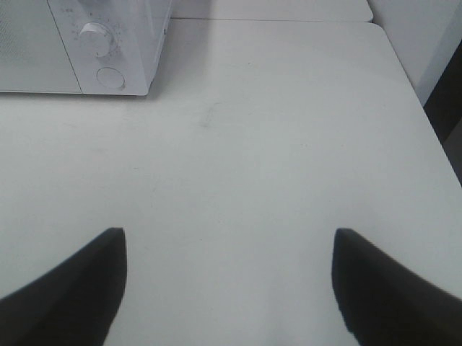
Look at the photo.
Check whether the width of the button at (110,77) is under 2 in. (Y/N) Y.
